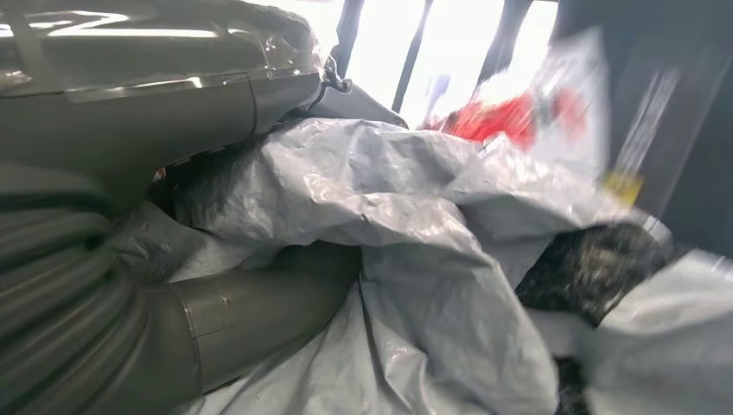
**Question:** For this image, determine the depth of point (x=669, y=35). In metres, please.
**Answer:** 0.226

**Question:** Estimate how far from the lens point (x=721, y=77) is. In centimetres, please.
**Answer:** 21.6

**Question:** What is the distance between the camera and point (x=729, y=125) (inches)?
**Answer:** 8.5

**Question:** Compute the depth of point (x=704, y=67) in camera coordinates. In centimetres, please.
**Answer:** 21.9

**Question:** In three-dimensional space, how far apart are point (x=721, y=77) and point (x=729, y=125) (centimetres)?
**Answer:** 2.9

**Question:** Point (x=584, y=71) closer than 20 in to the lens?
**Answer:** yes

